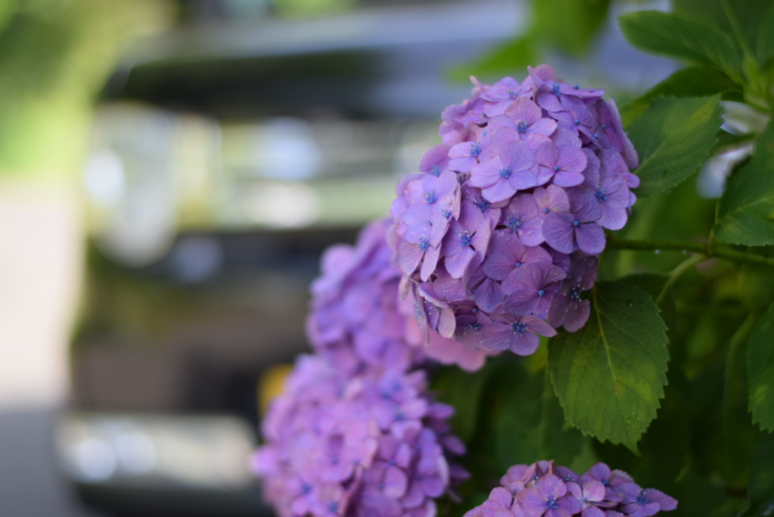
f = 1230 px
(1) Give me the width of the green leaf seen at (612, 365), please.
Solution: 6.1cm
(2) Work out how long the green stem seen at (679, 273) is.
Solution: 3.8cm
